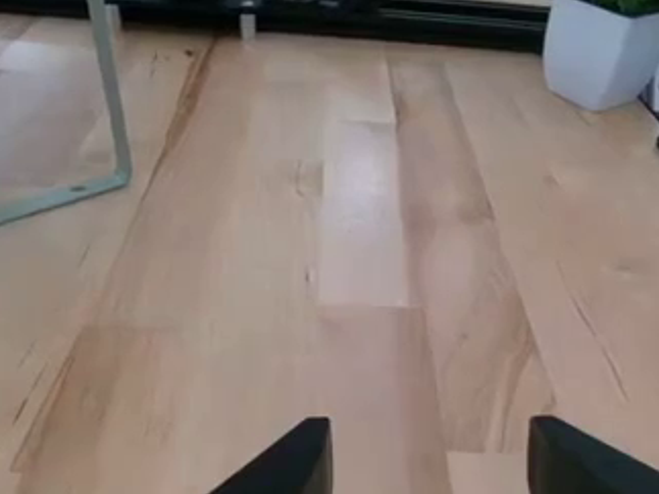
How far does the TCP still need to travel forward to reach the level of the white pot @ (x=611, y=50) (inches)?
approximately 15.2 in
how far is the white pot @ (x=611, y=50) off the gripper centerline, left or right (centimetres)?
14.8 cm to the right
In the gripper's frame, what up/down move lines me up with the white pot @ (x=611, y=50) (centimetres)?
8.6 cm up
